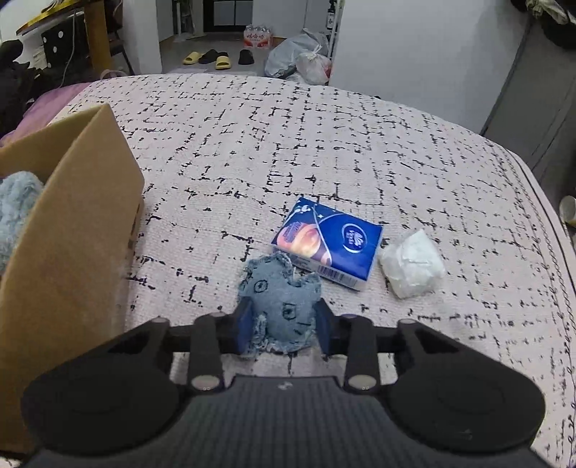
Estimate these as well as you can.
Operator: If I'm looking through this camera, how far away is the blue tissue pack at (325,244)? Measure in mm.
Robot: The depth is 187 mm.
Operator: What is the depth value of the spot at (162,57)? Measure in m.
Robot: 1.770 m from the camera.
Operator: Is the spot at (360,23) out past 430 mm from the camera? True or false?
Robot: true
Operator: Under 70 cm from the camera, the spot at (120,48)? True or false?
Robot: false
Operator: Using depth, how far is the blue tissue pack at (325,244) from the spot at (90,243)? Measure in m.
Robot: 0.150 m or so.
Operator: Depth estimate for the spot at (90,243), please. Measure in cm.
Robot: The camera is 11.3 cm from the spot at (90,243).
